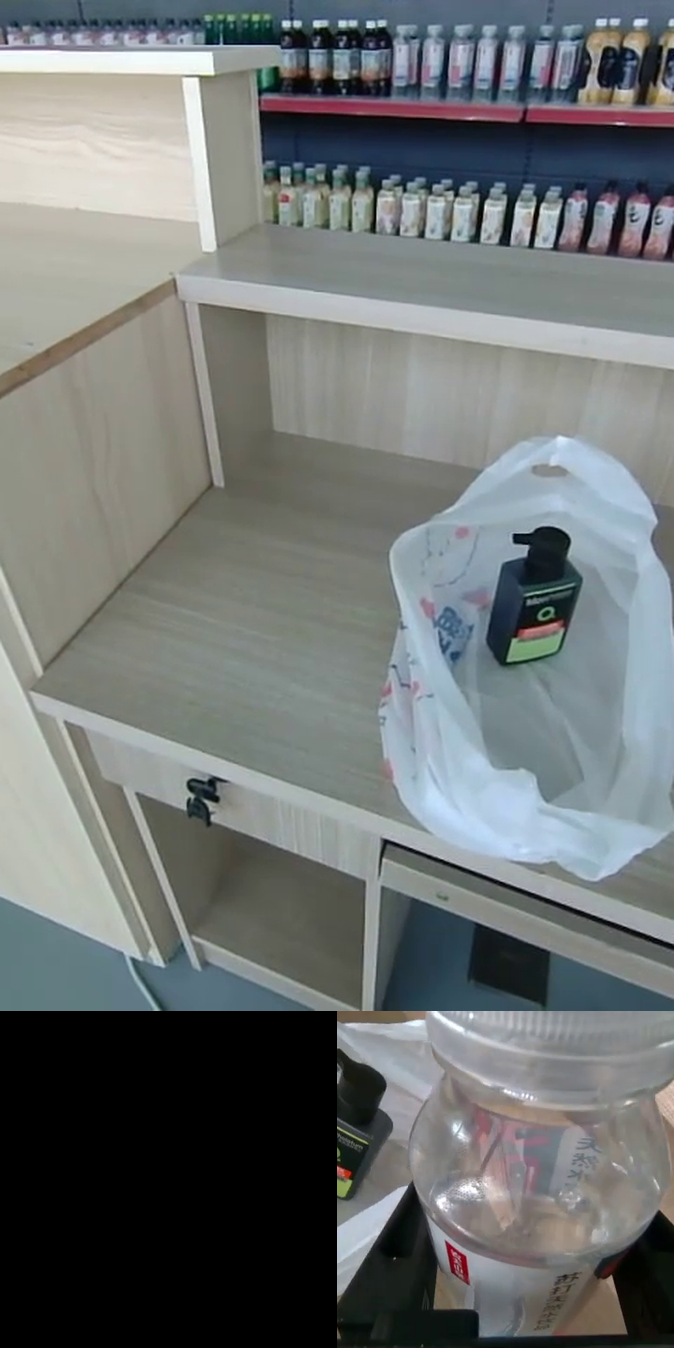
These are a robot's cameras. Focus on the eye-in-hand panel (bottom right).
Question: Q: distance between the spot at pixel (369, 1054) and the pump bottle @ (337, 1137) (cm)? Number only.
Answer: 8.4

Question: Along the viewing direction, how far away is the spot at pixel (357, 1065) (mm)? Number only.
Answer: 219

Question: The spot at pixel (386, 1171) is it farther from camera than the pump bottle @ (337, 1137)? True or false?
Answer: true

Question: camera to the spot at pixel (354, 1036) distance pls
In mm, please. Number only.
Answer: 254

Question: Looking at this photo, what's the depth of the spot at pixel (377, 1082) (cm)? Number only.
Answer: 22.3

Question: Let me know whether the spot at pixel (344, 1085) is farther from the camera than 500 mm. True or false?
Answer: false

